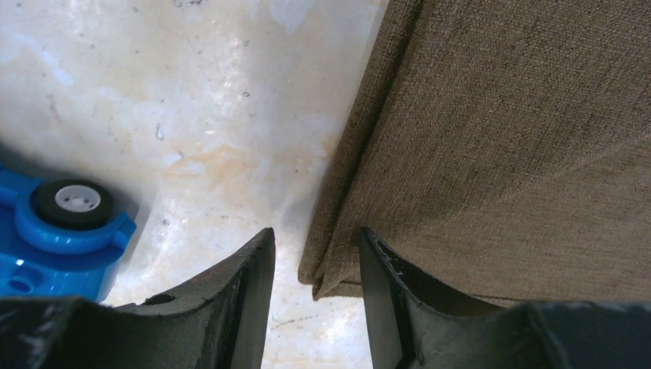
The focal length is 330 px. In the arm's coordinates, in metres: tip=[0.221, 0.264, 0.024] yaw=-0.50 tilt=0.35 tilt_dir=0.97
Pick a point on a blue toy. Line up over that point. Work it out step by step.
Blue toy: pixel (64, 242)
Where the gripper would land: (316, 224)
Error right in the image ≈ -0.094 m
Error up in the image ≈ 0.011 m (measured parallel to the ground, though from here the point appears below the landing spot)
Image right, in the arm's axes = (cos(yaw), sin(yaw)) = (cos(-0.50), sin(-0.50)) = (0.878, -0.479)
Image up, in the arm's axes = (-sin(yaw), cos(yaw)) = (0.479, 0.878)
Move = error right × image right + error up × image up = -0.094 × (0.878, -0.479) + 0.011 × (0.479, 0.878) = (-0.077, 0.055) m
Goal = tip + move = (0.221, 0.264) + (-0.077, 0.055) = (0.144, 0.319) m
Length of the move = √((-0.077)² + 0.055²) = 0.095 m
Lined up to begin with (within 0.02 m)? 0.095 ≥ 0.02, so no
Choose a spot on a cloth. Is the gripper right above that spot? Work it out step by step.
Cloth: pixel (491, 167)
Where the gripper would land: (316, 224)
Error right in the image ≈ 0.073 m
Error up in the image ≈ 0.032 m
Image right, in the arm's axes = (cos(yaw), sin(yaw)) = (cos(-0.50), sin(-0.50)) = (0.878, -0.479)
Image up, in the arm's axes = (-sin(yaw), cos(yaw)) = (0.479, 0.878)
Move = error right × image right + error up × image up = 0.073 × (0.878, -0.479) + 0.032 × (0.479, 0.878) = (0.079, -0.007) m
Goal = tip + move = (0.221, 0.264) + (0.079, -0.007) = (0.300, 0.257) m
Length of the move = √(0.079² + (-0.007)²) = 0.079 m
Lined up (within 0.02 m)? 0.079 ≥ 0.02, so no
